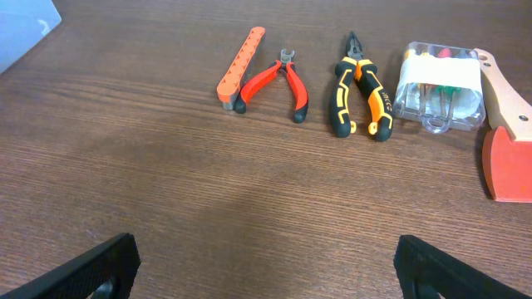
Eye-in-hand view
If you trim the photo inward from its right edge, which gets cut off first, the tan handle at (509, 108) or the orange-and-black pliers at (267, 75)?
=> the tan handle
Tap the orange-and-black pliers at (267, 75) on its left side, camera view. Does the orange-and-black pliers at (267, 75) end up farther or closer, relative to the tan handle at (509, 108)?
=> closer
